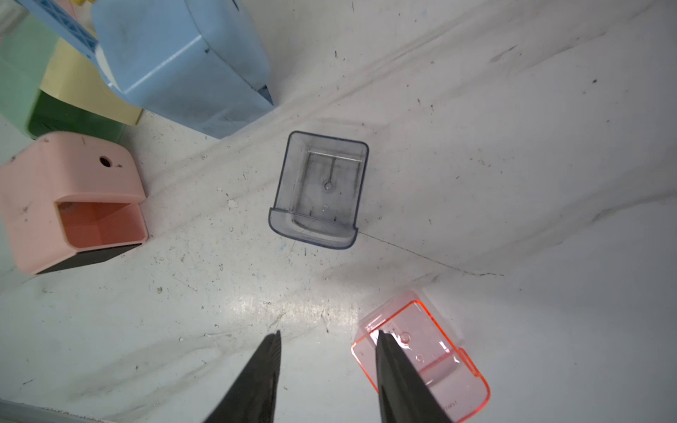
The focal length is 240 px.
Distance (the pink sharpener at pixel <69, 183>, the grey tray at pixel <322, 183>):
6.4 inches
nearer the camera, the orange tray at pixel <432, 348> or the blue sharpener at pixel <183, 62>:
the blue sharpener
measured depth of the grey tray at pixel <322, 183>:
6.7 inches
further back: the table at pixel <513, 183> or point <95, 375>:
point <95, 375>
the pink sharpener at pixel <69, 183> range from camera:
5.9 inches
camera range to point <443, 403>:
6.2 inches
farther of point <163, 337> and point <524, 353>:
point <163, 337>
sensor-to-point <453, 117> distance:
6.1 inches
